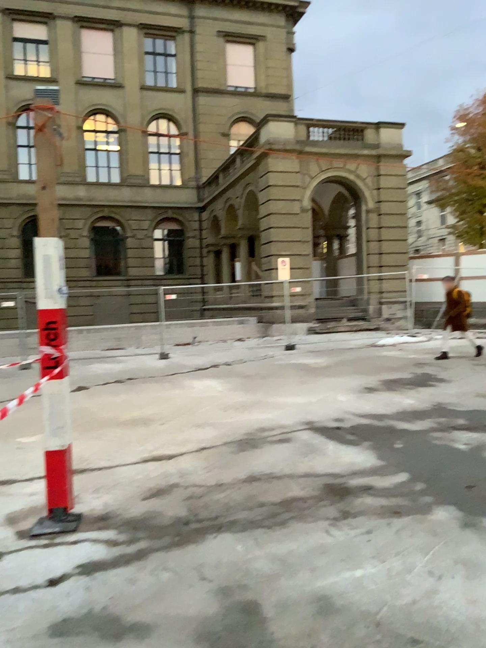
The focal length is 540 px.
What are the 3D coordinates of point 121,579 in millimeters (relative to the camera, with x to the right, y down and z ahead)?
(-651, 1419, 2906)

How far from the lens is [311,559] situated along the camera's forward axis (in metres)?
2.99

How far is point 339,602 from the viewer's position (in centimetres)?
256

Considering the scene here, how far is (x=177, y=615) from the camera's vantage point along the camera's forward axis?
2.55m

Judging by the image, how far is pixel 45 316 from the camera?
382 cm

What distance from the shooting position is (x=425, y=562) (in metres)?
2.88

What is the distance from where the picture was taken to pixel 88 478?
15.2ft

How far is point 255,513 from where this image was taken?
3.69 metres

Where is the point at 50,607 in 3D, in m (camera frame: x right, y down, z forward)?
(-0.95, 1.45, 2.68)

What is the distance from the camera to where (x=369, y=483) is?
4105 millimetres

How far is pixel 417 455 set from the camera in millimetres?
4641

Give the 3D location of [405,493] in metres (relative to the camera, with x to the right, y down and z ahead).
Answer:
(1.17, 1.27, 3.87)

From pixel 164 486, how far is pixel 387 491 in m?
1.75

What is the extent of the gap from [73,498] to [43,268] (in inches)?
71.2
